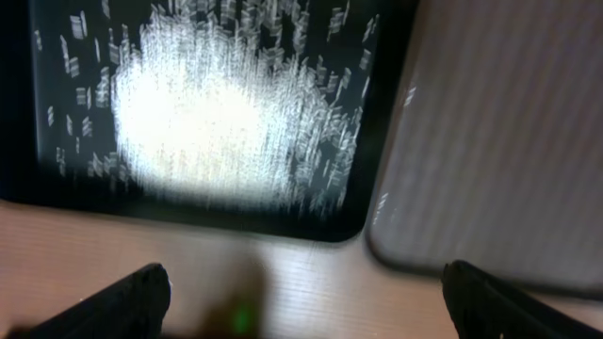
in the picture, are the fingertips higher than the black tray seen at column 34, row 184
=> no
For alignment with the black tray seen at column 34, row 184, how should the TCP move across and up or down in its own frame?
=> left by 207 mm and down by 40 mm
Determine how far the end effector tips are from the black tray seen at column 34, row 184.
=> 250 mm
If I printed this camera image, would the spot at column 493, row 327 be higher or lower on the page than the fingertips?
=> lower
